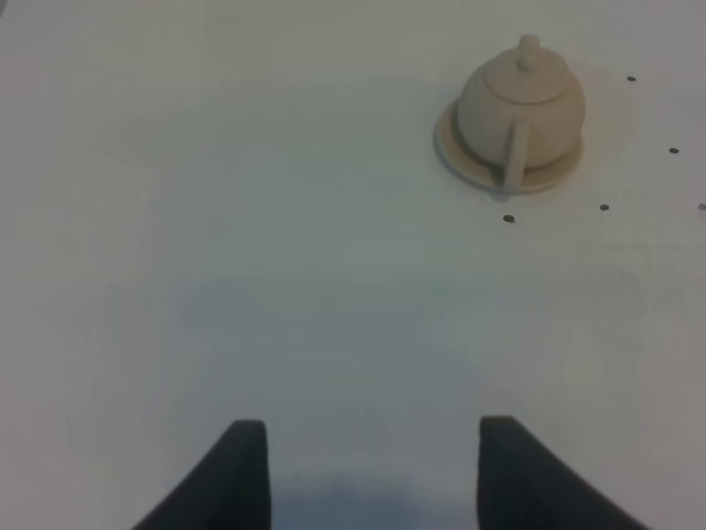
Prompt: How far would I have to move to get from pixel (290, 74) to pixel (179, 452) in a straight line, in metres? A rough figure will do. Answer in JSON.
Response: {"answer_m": 0.32}

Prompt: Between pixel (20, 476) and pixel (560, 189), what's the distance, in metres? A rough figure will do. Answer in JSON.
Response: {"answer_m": 0.38}

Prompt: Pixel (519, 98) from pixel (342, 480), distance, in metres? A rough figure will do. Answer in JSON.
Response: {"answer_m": 0.26}

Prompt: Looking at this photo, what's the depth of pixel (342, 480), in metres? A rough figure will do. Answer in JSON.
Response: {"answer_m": 0.36}

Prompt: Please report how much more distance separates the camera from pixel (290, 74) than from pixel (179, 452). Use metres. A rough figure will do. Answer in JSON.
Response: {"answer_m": 0.19}

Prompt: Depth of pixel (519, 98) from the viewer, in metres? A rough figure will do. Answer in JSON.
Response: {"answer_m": 0.44}

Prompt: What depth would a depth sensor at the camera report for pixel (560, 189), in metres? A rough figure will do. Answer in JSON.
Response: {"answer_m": 0.48}

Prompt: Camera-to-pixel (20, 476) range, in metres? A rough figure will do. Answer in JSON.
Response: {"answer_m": 0.36}

